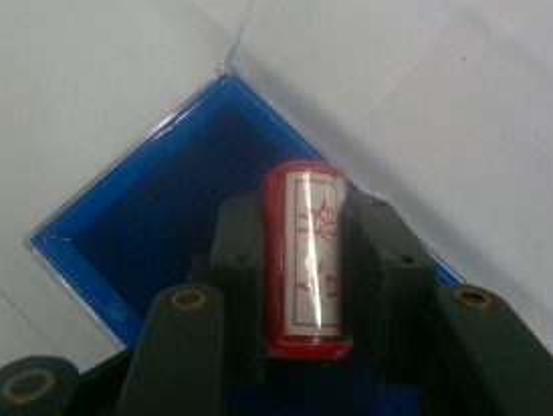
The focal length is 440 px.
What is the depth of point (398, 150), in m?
0.163
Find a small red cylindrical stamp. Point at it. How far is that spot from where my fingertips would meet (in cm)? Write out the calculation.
Where the fingertips would meet: at (298, 231), depth ≈ 11.2 cm
Small red cylindrical stamp: at (303, 186), depth ≈ 9.3 cm
Ahead = object depth - fingertip depth = 9.3 - 11.2 = -1.9 cm
Right of the fingertips ≈ 0.0 cm
Down from the fingertips ≈ -1.0 cm
Total distance = √(ahead² + right² + down²) = √((-1.9)² + 0.0² + (-1.0)²) = 2.1 cm
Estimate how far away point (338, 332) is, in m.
0.087
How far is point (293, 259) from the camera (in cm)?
9.0
